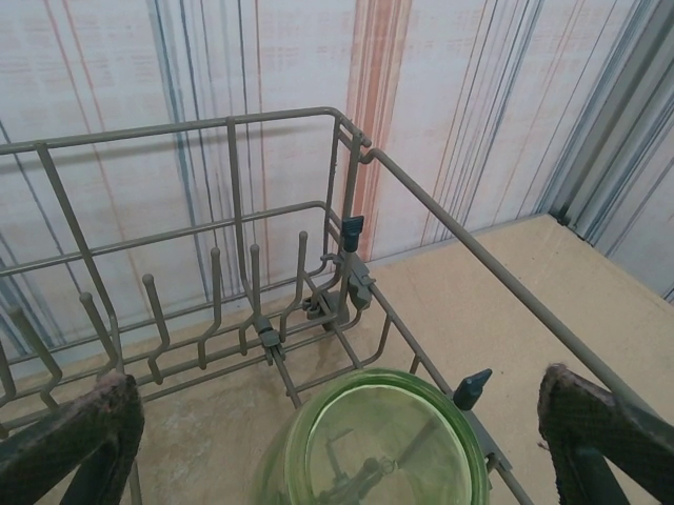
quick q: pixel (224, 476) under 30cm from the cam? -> Yes
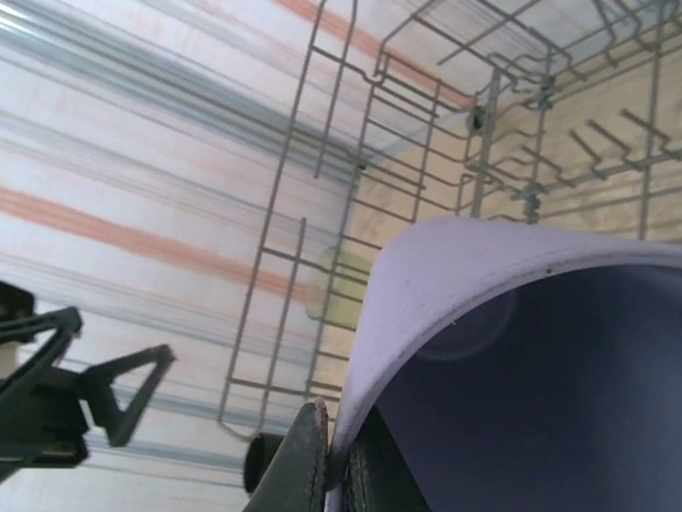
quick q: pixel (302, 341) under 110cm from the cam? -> Yes
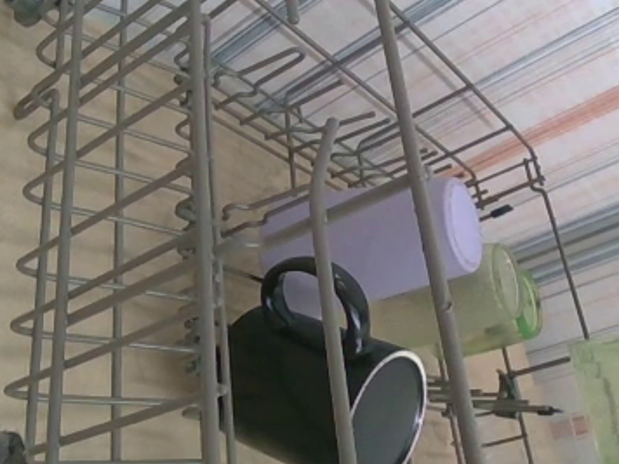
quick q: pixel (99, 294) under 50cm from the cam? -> Yes
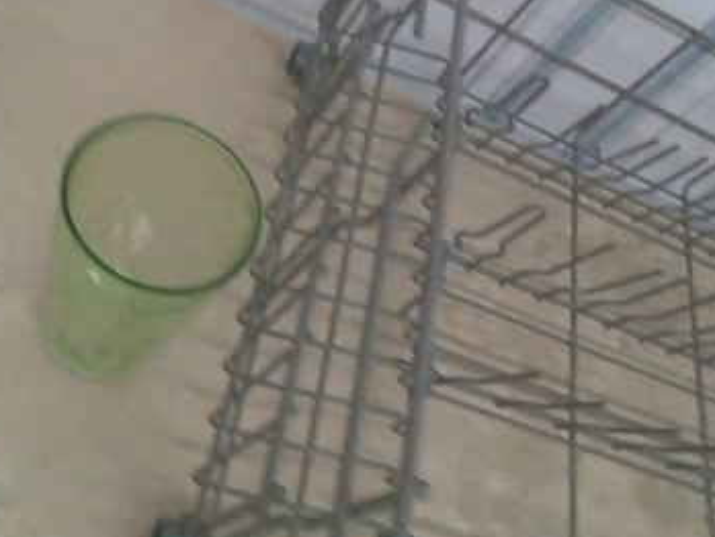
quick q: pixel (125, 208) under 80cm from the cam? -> Yes
